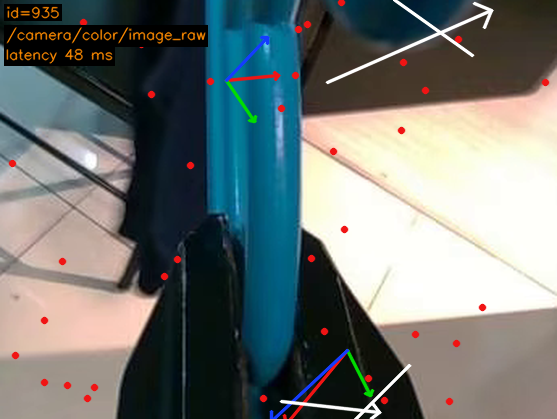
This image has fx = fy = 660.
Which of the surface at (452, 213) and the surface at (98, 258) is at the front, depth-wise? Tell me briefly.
The surface at (98, 258), it seems.
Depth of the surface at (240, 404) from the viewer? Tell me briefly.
Looks like 6.8 cm.
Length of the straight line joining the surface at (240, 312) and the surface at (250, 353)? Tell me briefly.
Roughly 0.4 cm in a straight line.
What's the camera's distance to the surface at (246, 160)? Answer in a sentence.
It's roughly 7.0 cm from the lens.
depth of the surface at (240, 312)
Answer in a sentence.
The surface at (240, 312) sits about 7.4 cm away.
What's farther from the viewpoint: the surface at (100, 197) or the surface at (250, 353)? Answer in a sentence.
The farther one is the surface at (100, 197).
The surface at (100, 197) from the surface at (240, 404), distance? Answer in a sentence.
That's roughly 114.0 cm.
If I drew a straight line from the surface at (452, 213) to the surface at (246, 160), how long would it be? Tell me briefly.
Approximately 127.7 cm.
